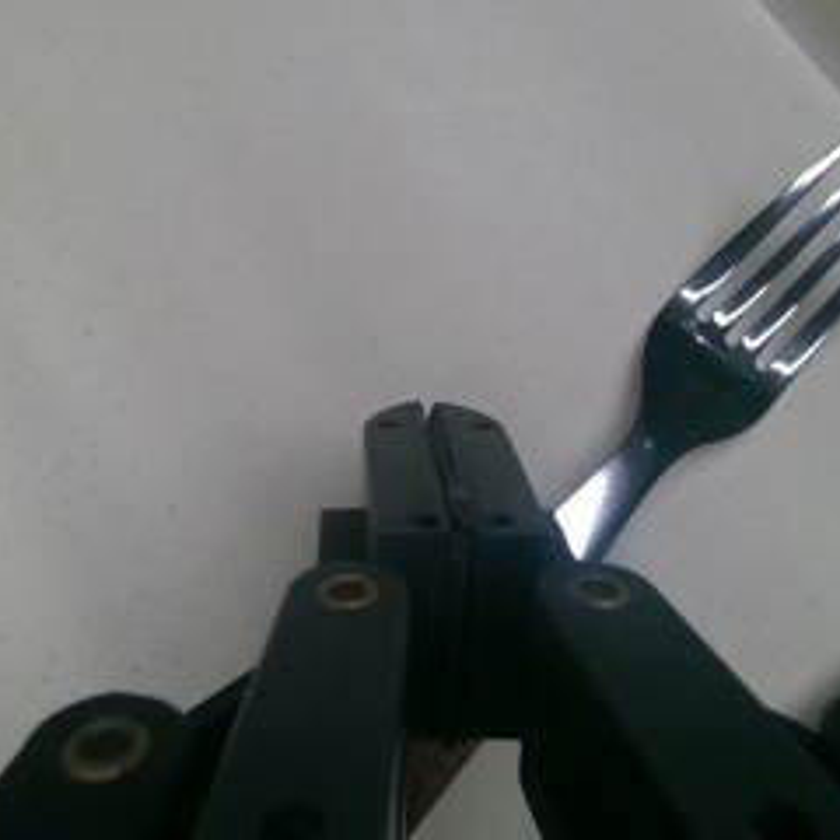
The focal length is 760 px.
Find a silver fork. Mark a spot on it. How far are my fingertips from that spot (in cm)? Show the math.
Where the fingertips would meet: pixel (422, 464), depth ≈ 11.2 cm
Silver fork: pixel (712, 390), depth ≈ 12.8 cm
Ahead = object depth - fingertip depth = 12.8 - 11.2 = 1.6 cm
Right of the fingertips ≈ 5.0 cm
Down from the fingertips ≈ -1.2 cm
Total distance = sqrt(ahead^2 + right^2 + down^2) = sqrt(1.6^2 + 5.0^2 + (-1.2)^2) = 5.4 cm
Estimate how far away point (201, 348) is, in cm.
11.8
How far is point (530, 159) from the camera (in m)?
0.140
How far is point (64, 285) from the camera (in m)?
0.118
